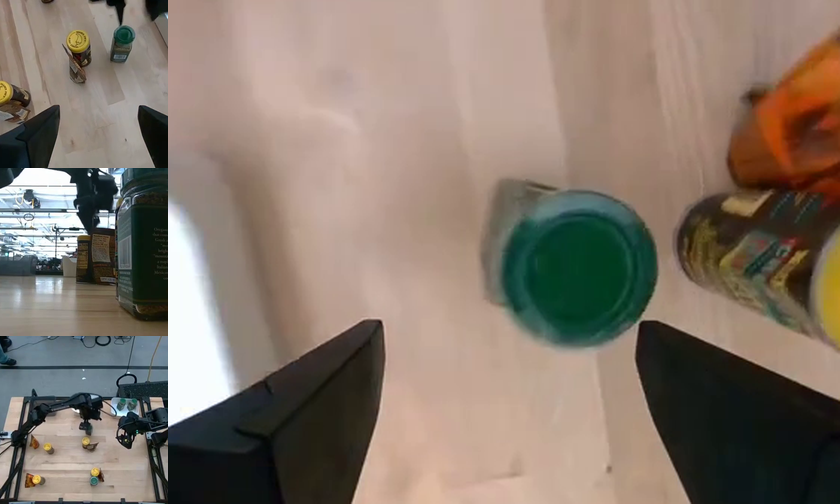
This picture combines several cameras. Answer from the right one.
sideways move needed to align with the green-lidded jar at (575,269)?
0.7 in right
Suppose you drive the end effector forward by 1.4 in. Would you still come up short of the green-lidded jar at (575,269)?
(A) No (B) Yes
(A) No
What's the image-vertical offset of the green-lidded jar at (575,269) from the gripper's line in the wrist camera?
0.4 in up
